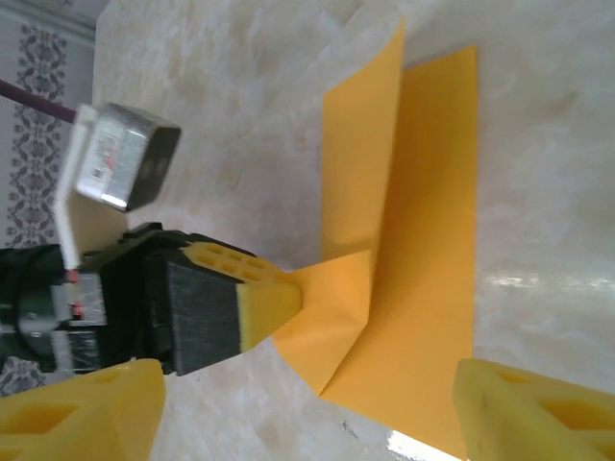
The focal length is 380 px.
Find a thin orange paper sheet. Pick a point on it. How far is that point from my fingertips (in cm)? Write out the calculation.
Where the fingertips would meet: pixel (310, 377), depth: about 9.3 cm
Thin orange paper sheet: pixel (379, 338), depth: about 20.6 cm
Forward = object depth - fingertip depth = 20.6 - 9.3 = 11.3 cm
Right of the fingertips: about 3.8 cm
Down from the fingertips: about 2.1 cm
Total distance = sqrt(forward^2 + right^2 + down^2) = sqrt(11.3^2 + 3.8^2 + 2.1^2) = 12.1 cm
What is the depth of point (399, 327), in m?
0.20
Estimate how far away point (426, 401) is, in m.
0.18
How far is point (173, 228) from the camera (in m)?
0.39
